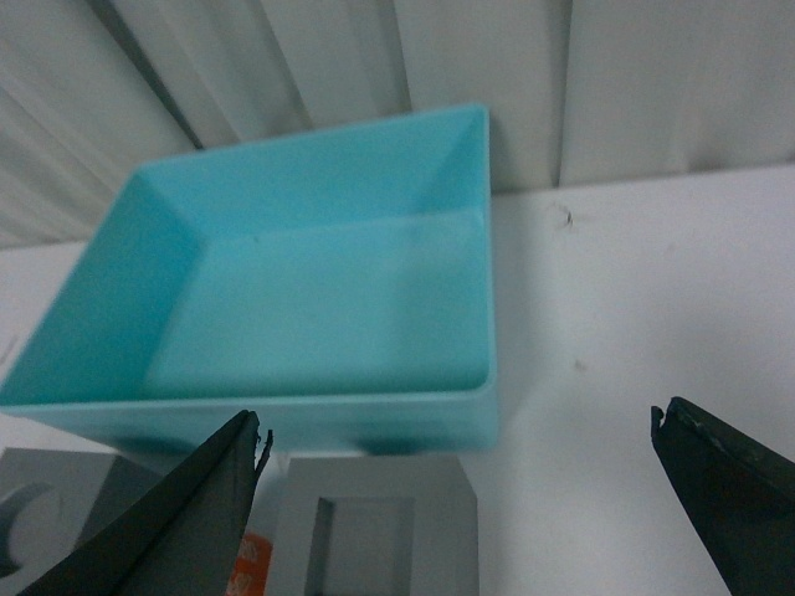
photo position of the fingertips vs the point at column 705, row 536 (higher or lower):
higher
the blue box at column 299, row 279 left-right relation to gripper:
left
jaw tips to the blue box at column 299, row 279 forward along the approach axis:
13 in
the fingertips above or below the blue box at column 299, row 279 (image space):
below
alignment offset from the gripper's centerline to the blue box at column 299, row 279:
left: 4 in, down: 5 in
